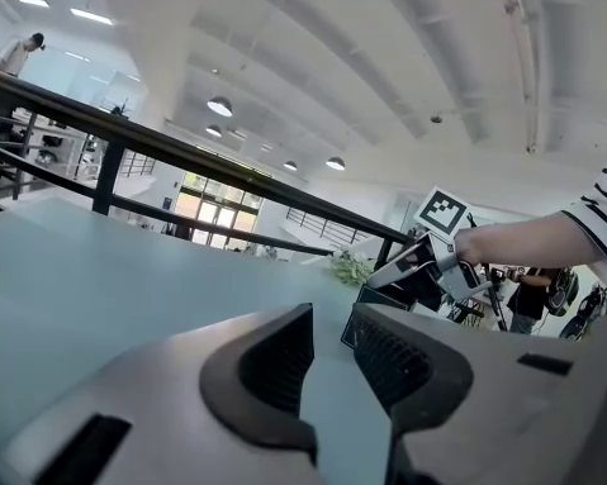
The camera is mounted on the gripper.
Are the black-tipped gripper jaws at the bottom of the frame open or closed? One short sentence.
The gripper jaws are open.
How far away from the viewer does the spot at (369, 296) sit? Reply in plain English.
0.31 m, roughly.
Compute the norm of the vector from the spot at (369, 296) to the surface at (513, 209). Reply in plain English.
It comes to 5.24 m.
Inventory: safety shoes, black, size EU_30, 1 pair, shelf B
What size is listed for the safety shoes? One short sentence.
The safety shoes are listed as size EU_30.
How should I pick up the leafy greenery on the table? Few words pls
Gently, with a light grip.
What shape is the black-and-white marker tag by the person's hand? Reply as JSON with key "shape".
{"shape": "square"}
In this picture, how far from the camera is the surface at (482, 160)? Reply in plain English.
Maybe 3.13 m.
